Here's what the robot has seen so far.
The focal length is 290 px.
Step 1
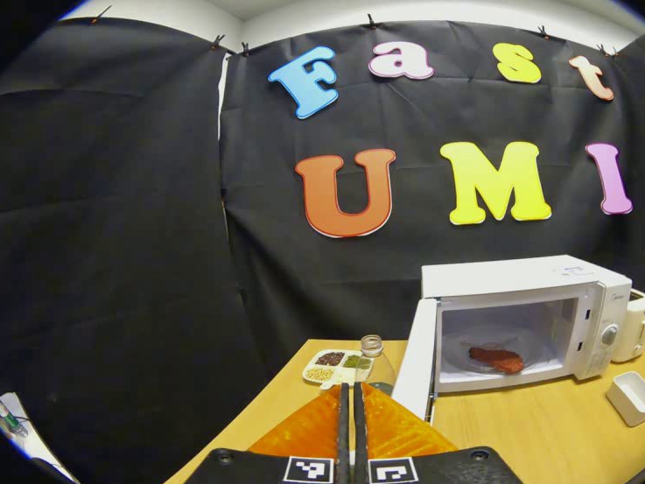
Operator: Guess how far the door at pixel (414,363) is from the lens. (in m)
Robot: 0.214
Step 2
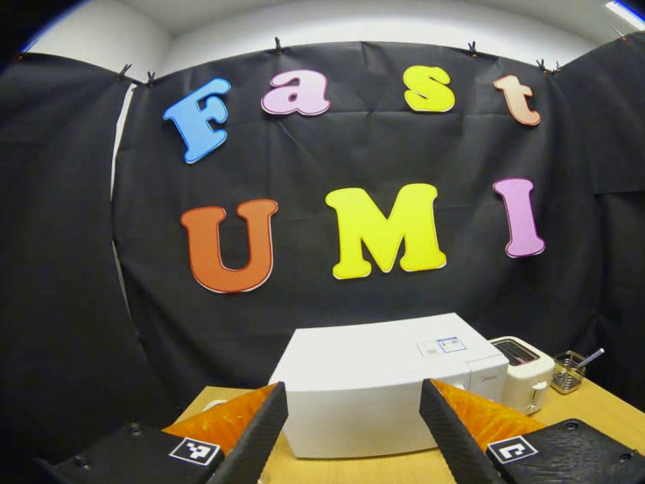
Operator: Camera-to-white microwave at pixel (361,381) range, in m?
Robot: 0.347
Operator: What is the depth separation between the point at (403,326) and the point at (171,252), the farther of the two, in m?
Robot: 0.218
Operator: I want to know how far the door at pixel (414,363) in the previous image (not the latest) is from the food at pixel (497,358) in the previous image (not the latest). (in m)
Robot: 0.342
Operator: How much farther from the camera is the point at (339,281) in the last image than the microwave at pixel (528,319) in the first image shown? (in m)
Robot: 0.268
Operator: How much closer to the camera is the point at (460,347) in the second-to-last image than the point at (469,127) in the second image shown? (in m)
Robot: 0.256
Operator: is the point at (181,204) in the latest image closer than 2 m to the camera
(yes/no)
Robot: Yes
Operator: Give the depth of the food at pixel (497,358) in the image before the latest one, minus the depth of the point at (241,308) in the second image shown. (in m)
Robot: -0.349
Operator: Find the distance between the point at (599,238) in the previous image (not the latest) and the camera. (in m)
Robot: 0.569
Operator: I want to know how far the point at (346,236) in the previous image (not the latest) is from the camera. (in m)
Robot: 0.807
